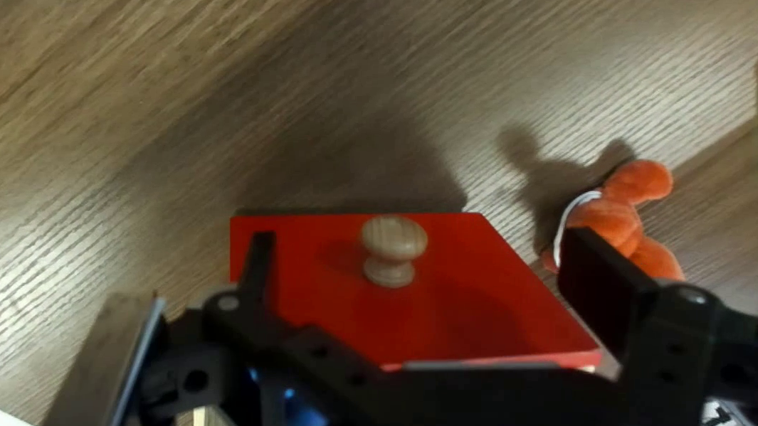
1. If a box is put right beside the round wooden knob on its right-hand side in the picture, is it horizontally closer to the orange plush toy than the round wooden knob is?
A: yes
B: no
A: yes
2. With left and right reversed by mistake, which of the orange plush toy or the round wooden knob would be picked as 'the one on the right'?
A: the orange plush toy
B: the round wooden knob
B: the round wooden knob
